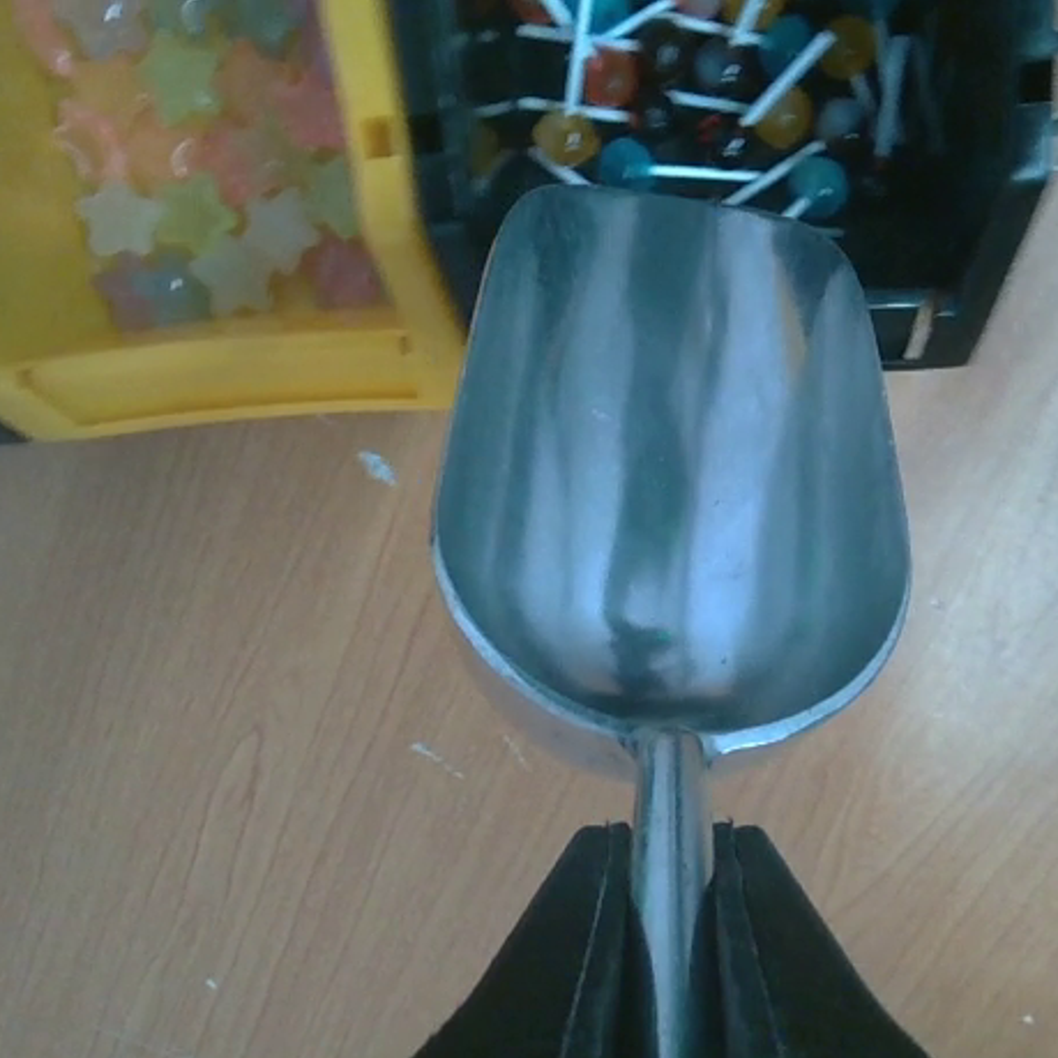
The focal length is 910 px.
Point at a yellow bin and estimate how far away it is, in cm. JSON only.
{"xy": [33, 351], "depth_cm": 22.2}
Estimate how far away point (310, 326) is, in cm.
22.8
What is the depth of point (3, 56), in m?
0.23
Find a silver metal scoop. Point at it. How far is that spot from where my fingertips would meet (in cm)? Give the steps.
Where the fingertips would meet: pixel (673, 878), depth ≈ 9.5 cm
Silver metal scoop: pixel (671, 558), depth ≈ 10.9 cm
Forward = object depth - fingertip depth = 10.9 - 9.5 = 1.4 cm
Right of the fingertips ≈ 0.0 cm
Down from the fingertips ≈ -3.4 cm
Distance = √(forward² + right² + down²) = √(1.4² + 0.0² + (-3.4)²) = 3.7 cm
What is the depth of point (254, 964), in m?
0.32
